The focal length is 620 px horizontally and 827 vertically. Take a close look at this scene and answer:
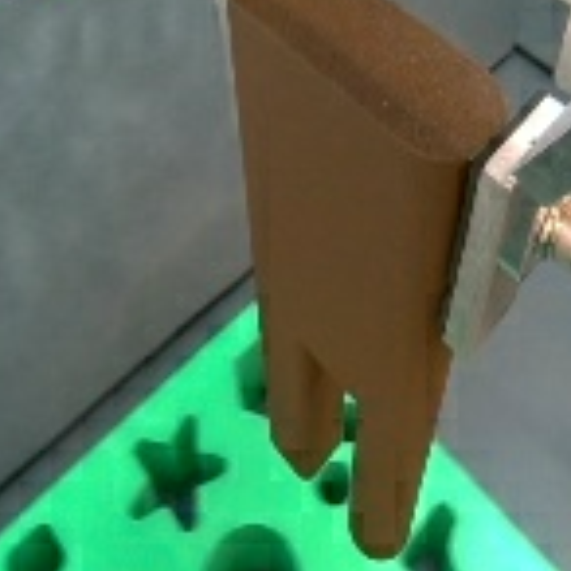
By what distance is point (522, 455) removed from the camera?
15.57 inches

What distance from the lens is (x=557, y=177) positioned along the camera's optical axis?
105 millimetres

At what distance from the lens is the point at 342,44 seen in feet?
0.419

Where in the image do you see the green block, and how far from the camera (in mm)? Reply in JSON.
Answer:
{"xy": [29, 549], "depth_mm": 341}

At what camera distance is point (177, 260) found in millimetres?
466

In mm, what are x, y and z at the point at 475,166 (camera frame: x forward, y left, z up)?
(113, -35, 17)

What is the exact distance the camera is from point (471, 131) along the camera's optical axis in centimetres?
11.5

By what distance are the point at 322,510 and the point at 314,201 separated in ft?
0.710

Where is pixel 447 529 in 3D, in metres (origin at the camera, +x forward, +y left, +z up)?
(0.338, -0.092, -0.104)

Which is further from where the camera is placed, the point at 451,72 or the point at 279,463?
the point at 279,463

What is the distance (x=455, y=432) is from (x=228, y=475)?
0.159m

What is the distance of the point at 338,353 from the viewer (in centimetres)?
17.1

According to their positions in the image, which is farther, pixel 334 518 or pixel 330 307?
pixel 334 518

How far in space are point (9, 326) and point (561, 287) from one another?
0.399 m

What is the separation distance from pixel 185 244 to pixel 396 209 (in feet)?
1.171

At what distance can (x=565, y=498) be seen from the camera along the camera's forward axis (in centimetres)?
37.7

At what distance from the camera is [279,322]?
190 millimetres

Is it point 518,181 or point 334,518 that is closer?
point 518,181
